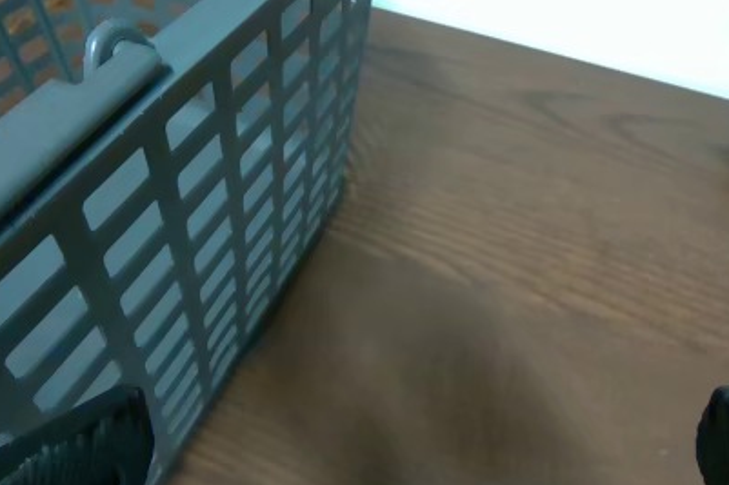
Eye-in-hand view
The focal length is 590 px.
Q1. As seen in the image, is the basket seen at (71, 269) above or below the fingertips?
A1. above

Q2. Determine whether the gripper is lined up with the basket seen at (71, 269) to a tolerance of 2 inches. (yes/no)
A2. no

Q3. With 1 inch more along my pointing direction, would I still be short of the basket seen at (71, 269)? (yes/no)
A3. yes

